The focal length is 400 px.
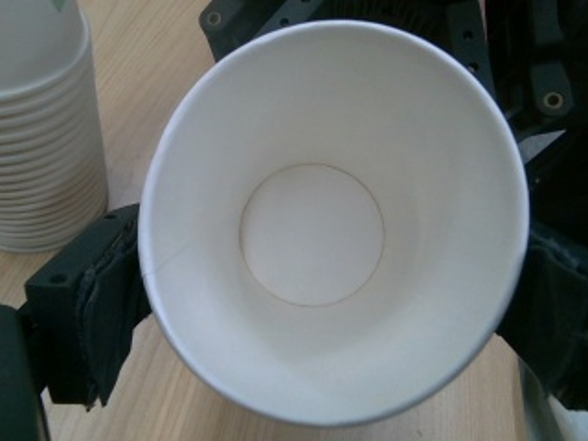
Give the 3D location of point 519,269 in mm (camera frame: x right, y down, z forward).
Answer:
(42, 9, 77)

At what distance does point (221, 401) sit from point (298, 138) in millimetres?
137

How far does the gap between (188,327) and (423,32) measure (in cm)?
12.3

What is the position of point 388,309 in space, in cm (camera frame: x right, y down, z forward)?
(2.2, 2.1, 9.6)

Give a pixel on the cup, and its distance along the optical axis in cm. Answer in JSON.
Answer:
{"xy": [311, 234], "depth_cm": 11.9}

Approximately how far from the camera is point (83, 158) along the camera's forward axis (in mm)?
165

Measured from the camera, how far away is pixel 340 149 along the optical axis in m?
0.108

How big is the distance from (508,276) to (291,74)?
0.059m

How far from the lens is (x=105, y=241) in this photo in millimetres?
77

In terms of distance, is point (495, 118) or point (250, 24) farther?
point (250, 24)

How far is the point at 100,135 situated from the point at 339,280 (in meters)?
0.129

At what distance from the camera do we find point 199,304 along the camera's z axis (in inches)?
3.25

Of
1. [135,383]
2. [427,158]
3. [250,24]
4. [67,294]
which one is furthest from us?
[135,383]

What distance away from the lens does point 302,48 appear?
0.262ft

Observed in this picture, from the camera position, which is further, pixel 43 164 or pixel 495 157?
pixel 43 164

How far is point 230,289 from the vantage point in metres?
0.096

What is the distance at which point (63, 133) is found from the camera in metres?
0.144

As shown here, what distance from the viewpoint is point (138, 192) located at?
22.9 cm
